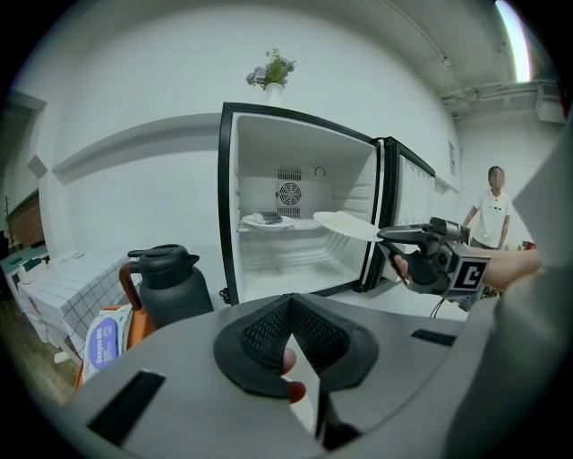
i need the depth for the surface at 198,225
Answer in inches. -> ~29.1 inches
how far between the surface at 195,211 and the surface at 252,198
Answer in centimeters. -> ~51.2 centimeters
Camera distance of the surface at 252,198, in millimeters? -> ~450 millimeters
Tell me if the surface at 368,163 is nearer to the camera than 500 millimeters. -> Yep
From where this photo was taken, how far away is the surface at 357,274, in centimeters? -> ~41.2 centimeters
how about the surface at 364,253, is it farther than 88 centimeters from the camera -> Nope
